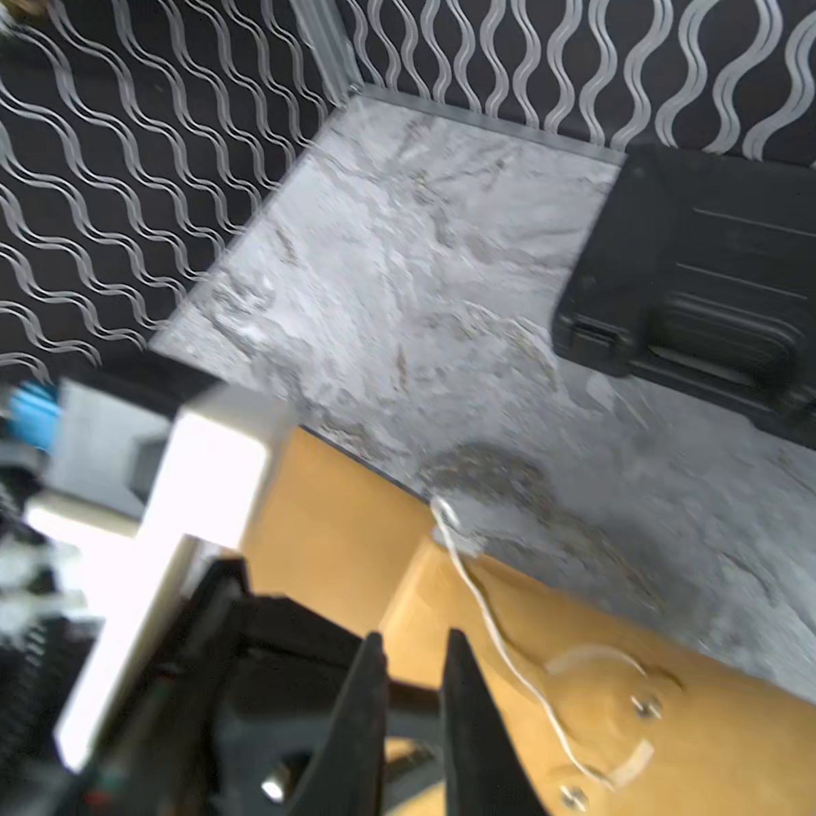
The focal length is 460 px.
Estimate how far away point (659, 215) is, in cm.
37.7
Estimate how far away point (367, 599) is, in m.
0.383
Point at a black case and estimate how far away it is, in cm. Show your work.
Location: (757, 287)
Opposite edges: (722, 406), (789, 166)
Size in the image = sqrt((789 - 722)^2 + (406 - 166)^2) = 249 px
Actual size: about 19.1 cm
Distance from the camera = focal length * actual size / size in the image = 460 * 19.1 / 249 = 35.3 cm
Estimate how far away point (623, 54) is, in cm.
44.2
